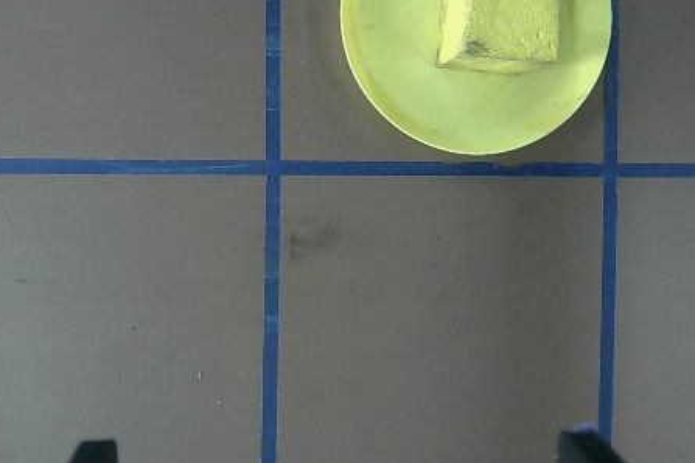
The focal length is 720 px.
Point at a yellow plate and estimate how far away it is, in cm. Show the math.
Location: (456, 111)
Endpoints: (341, 16), (610, 16)
Apparent size = 610 − 341 = 269 px
Actual size ≈ 18.3 cm
Depth = focal length × actual size ÷ apparent size = 720 × 18.3 ÷ 269 = 49.0 cm
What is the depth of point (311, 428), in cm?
49.4
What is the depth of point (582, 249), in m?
0.505
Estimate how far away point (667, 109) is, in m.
0.507
